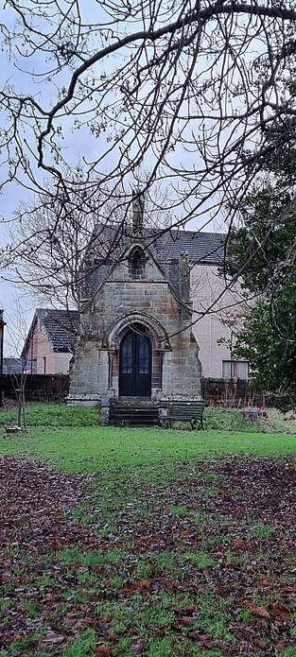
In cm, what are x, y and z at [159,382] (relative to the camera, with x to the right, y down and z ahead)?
(42, 202, 2477)

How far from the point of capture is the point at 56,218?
5923 millimetres

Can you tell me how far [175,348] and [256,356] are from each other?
12.5 m

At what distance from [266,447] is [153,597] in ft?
38.2

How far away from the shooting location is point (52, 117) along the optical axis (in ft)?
18.1

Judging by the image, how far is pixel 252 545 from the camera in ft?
22.4

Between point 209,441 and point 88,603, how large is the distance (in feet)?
41.7

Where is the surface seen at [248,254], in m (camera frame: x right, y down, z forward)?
(1.05, -0.77, 6.95)

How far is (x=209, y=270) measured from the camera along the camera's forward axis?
3760 centimetres

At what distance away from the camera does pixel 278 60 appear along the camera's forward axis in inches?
194

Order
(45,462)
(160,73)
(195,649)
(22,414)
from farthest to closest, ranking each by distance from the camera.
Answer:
(22,414) → (45,462) → (160,73) → (195,649)

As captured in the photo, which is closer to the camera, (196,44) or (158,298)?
(196,44)

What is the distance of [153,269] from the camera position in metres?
25.4

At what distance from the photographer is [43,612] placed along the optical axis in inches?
198

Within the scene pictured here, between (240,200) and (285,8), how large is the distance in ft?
4.99

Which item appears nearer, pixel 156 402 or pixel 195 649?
pixel 195 649

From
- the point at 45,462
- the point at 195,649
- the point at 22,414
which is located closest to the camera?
the point at 195,649

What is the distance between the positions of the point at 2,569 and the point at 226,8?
527 centimetres

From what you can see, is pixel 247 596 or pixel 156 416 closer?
pixel 247 596

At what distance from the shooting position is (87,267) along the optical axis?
22.3 ft

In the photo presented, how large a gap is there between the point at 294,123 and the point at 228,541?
4.25m

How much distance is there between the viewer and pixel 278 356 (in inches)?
456

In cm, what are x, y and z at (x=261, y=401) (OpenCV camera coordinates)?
(501, 322, 2923)
